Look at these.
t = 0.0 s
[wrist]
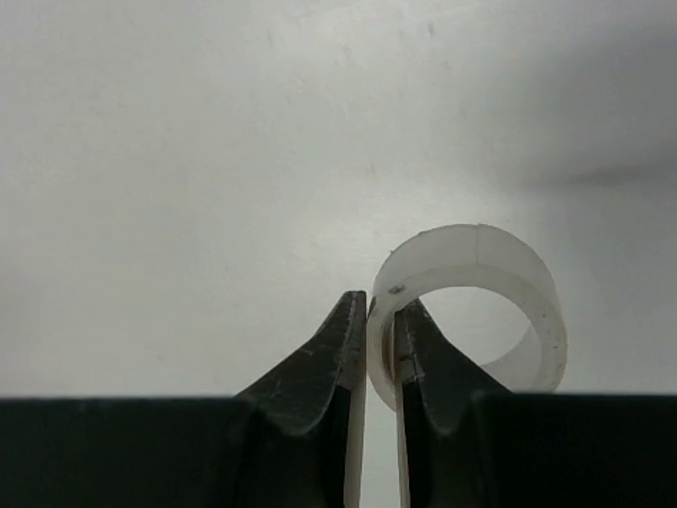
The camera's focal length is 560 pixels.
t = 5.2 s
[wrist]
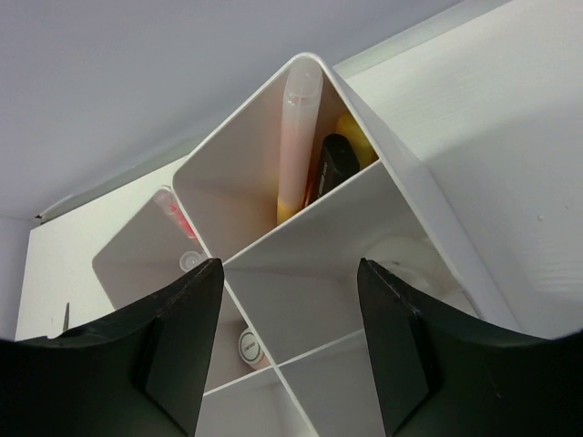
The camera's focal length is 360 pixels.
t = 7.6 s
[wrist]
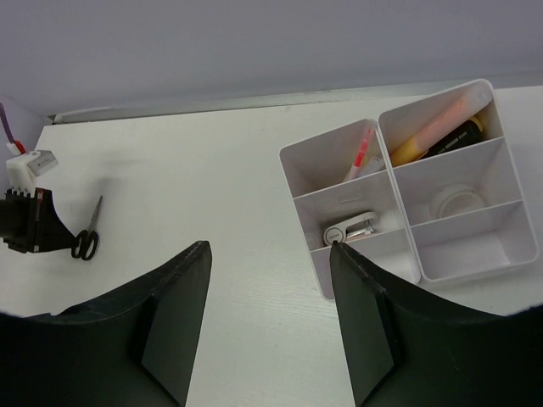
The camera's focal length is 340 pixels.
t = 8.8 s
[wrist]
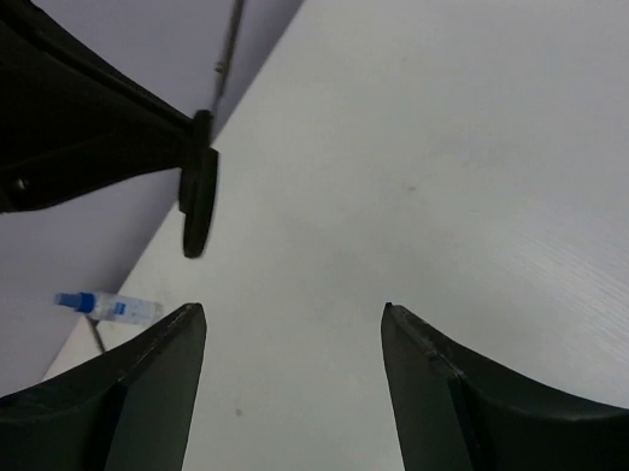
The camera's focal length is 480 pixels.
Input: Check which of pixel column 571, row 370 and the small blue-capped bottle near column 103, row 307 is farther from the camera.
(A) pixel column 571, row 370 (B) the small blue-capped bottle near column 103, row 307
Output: (B) the small blue-capped bottle near column 103, row 307
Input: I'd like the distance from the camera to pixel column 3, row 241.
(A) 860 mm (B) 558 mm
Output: (B) 558 mm
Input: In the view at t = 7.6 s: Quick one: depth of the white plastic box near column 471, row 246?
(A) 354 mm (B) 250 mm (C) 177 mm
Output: (A) 354 mm
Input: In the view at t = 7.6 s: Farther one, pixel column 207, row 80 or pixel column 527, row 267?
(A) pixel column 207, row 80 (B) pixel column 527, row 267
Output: (A) pixel column 207, row 80
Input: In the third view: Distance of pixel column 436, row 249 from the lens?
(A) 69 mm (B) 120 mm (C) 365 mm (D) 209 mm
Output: (C) 365 mm
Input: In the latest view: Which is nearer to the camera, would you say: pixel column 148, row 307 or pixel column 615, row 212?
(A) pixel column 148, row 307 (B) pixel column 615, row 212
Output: (B) pixel column 615, row 212
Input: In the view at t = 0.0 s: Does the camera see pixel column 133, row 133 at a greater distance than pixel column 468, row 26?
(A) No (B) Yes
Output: (B) Yes
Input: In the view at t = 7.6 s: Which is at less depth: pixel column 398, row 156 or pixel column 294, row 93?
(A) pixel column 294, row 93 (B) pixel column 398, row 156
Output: (B) pixel column 398, row 156
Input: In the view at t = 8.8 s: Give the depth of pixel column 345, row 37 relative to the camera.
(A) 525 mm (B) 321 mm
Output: (A) 525 mm
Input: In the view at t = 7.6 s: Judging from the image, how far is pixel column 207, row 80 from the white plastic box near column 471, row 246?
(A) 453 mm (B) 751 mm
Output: (A) 453 mm
